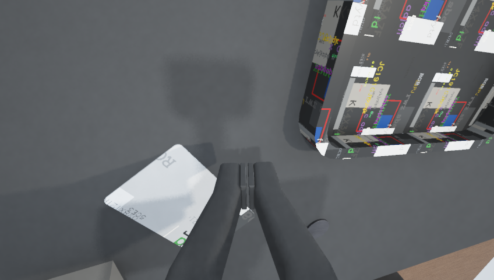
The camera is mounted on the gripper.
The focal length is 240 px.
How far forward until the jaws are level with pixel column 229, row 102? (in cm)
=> 3
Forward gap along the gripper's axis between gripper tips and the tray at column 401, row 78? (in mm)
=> 63
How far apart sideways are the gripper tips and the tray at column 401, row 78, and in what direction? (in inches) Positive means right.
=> 4
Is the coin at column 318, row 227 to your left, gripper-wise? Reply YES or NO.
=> NO.
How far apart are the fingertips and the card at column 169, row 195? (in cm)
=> 6
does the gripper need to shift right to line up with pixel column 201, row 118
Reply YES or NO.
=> NO.
